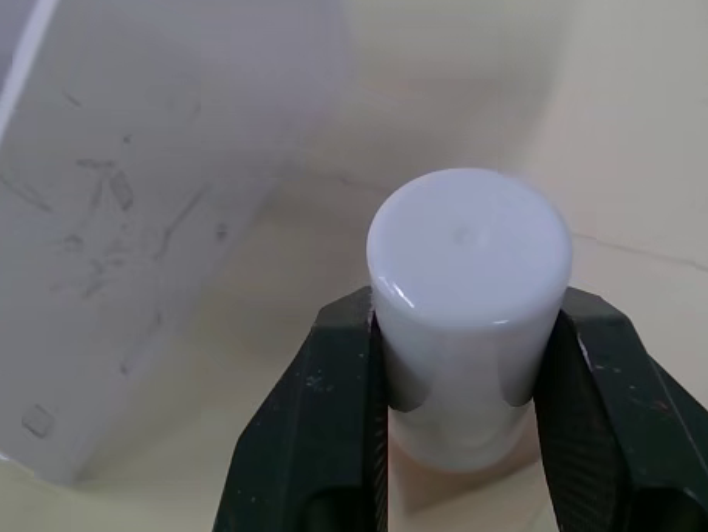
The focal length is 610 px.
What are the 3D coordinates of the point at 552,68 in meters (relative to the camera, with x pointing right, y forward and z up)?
(0.081, 0.238, 0.080)

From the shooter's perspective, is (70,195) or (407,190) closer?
(407,190)

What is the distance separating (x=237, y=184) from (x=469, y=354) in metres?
0.148

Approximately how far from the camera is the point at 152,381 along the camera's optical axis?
186 mm

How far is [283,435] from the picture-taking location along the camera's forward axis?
64 mm

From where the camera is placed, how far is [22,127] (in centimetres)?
12.5

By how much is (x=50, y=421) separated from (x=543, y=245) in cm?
13.7

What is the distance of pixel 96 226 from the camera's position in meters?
0.153

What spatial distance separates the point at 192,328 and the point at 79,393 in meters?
0.040

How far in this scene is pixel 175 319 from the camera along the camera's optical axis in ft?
0.636

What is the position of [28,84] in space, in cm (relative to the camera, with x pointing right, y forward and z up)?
(-6.4, 12.3, 3.6)

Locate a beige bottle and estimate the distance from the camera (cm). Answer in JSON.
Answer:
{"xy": [467, 260], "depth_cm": 7.4}

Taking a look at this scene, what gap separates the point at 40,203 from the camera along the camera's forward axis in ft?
0.443

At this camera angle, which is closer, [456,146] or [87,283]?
[87,283]

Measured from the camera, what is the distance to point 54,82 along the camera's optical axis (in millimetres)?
128

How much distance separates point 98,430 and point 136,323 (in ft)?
0.103

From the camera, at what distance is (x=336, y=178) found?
22.1 cm
